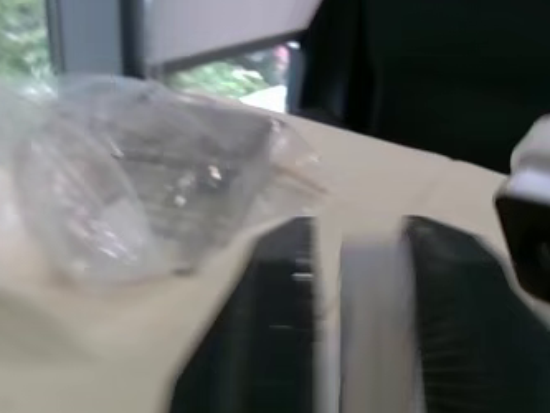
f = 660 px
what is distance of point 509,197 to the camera 15.7 centimeters
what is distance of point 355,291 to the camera 9.4 centimeters
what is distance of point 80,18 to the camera 105.1 centimeters
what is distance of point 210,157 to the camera 52.3 centimeters
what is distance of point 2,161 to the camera 42.4 centimeters
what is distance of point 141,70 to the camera 105.6 centimeters
